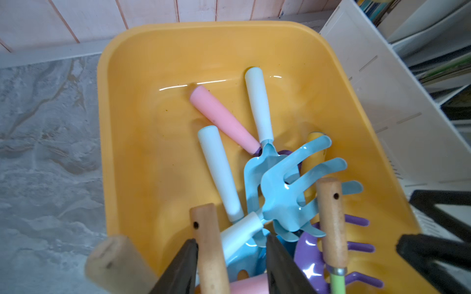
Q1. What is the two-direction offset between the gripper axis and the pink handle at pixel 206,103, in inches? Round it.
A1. Left by 1 in, up by 2 in.

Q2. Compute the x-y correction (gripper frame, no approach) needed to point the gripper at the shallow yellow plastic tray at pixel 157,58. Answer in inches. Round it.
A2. Left by 3 in, up by 4 in.

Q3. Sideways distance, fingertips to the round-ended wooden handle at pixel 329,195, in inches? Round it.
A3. Right by 3 in.

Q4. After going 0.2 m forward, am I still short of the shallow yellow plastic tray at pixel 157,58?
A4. No.

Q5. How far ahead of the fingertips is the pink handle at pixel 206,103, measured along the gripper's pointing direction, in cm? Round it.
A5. Around 12 cm.

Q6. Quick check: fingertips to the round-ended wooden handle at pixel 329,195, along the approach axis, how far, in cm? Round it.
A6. Around 5 cm.

